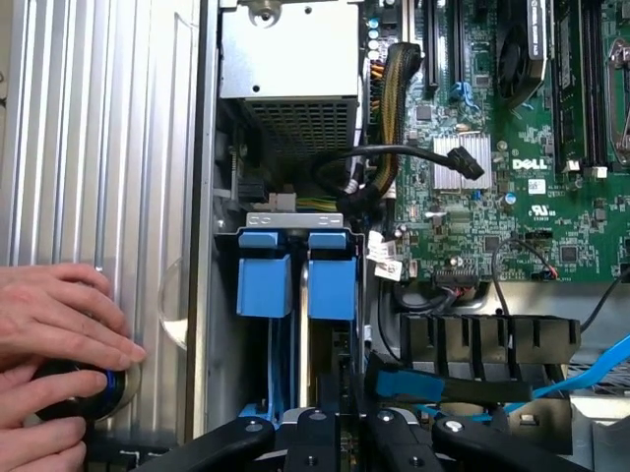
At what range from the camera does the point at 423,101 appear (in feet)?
1.052

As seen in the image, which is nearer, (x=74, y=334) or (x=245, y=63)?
(x=245, y=63)

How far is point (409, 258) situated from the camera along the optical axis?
1.020 ft

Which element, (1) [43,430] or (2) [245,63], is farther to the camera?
(1) [43,430]

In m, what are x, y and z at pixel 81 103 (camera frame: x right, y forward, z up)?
(-0.225, 0.369, 0.132)

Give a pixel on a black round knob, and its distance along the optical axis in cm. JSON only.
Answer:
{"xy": [97, 405], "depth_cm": 30.4}

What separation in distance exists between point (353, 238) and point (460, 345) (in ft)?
0.353

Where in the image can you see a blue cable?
(590, 370)

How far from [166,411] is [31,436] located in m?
0.104

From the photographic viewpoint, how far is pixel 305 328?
18.1 centimetres

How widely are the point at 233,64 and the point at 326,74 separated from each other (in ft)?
0.141

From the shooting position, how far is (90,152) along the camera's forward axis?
36.5cm

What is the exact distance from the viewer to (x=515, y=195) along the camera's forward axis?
309mm

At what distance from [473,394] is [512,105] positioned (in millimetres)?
229

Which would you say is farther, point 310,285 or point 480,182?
point 480,182

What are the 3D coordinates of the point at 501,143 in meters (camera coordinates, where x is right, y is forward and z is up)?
(0.152, 0.313, 0.079)

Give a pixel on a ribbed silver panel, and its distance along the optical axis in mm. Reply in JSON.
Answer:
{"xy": [98, 148], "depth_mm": 364}

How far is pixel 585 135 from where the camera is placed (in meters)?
0.280

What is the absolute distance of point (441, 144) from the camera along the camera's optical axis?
31.0 centimetres

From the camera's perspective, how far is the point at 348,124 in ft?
0.670
